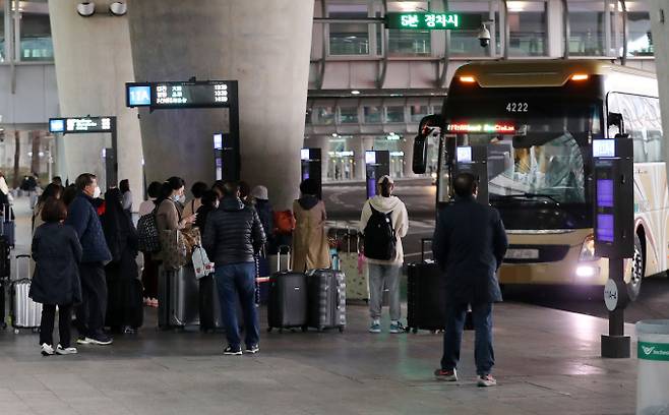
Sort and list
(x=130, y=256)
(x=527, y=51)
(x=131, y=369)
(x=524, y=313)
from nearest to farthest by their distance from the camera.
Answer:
(x=131, y=369)
(x=130, y=256)
(x=524, y=313)
(x=527, y=51)

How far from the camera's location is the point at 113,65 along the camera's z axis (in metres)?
41.4

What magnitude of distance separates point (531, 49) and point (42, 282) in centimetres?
3694

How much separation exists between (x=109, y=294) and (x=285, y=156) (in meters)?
7.87

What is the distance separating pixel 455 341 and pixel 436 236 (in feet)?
3.05

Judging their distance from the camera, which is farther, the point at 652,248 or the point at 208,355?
the point at 652,248

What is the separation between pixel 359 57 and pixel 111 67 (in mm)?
9489

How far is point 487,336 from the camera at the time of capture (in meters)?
12.5

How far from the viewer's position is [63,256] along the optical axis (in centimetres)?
1467

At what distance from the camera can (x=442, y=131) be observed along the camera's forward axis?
2236 cm

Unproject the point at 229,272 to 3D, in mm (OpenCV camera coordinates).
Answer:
(-1021, 626, 14672)

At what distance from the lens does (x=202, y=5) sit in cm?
2380

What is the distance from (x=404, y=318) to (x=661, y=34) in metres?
9.09

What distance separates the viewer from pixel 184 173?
24.5 m

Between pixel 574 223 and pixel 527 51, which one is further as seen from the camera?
pixel 527 51

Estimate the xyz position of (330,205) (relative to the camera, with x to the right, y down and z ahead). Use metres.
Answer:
(-0.16, -0.07, 68.69)

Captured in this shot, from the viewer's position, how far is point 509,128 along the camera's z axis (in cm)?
2192

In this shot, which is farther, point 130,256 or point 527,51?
point 527,51

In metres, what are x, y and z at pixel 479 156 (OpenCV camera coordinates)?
(1.73, -0.61, 18.02)

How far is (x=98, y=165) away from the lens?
4344 cm

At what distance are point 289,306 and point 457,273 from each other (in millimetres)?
4820

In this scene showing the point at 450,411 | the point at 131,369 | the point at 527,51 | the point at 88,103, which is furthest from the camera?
the point at 527,51

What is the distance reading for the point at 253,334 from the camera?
14.9 m
